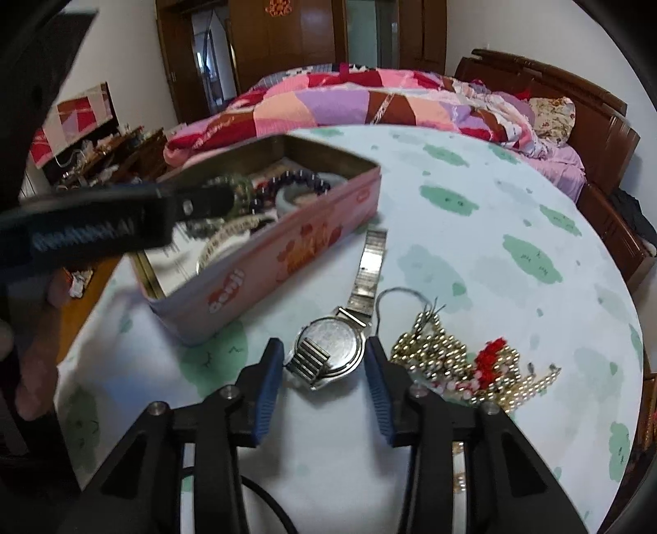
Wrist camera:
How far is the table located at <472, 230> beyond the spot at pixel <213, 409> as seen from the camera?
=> 131 mm
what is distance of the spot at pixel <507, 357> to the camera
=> 108 mm
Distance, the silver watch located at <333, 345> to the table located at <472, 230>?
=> 173 mm
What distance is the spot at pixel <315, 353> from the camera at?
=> 118 mm
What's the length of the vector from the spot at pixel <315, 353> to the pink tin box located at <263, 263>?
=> 62 mm
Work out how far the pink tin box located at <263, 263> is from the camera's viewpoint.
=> 147 mm
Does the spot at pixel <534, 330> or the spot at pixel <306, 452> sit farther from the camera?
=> the spot at pixel <534, 330>
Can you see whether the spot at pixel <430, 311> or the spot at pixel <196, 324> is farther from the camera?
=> the spot at pixel <430, 311>
